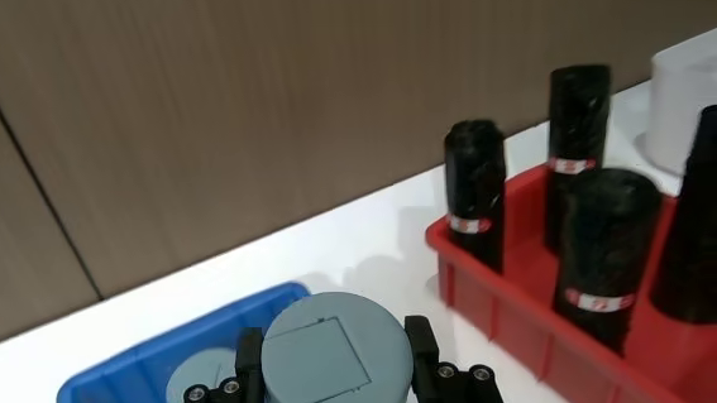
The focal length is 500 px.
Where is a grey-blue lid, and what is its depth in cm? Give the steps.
Pixel: (335, 350)
Endpoints: (264, 373), (411, 364)
Size in pixels = sqrt((411 - 264)^2 + (373 - 364)^2) = 147 px
Physical size ≈ 4.8 cm
Distance = focal length * physical size / size in pixels = 500 * 4.8 / 147 = 16.3 cm
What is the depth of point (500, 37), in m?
0.573
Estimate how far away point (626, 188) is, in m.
0.254
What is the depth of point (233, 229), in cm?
53.0
